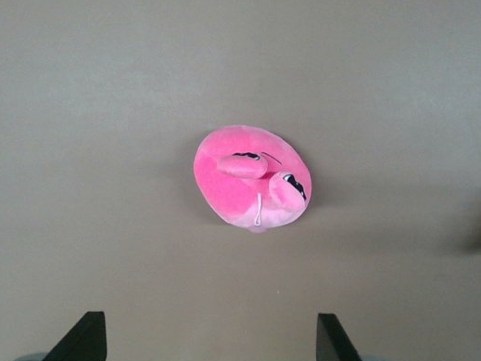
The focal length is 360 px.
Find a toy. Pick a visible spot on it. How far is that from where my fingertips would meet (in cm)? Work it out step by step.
Where the fingertips would meet: pixel (211, 336), depth ≈ 16.4 cm
Toy: pixel (251, 175), depth ≈ 44.6 cm
Ahead = object depth − fingertip depth = 44.6 − 16.4 = 28.2 cm
Right of the fingertips ≈ 3.2 cm
Down from the fingertips ≈ -9.3 cm
Total distance = √(ahead² + right² + down²) = √(28.2² + 3.2² + (-9.3)²) = 29.9 cm
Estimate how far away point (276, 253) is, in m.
0.63
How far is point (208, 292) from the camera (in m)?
0.66
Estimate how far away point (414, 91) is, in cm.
56.2
